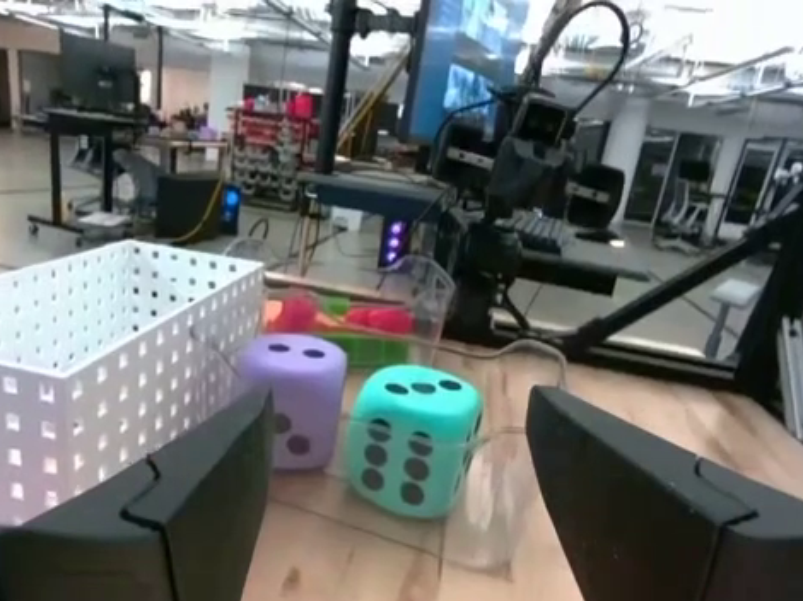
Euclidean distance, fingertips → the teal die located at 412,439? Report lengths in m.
0.261 metres
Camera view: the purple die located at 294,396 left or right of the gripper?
Left
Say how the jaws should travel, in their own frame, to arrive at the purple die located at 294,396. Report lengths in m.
Left: 0.054 metres, down: 0.137 metres and forward: 0.255 metres
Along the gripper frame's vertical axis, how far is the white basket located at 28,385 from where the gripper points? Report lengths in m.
Down: 0.066 metres
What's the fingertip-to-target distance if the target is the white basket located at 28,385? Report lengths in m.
0.225 metres
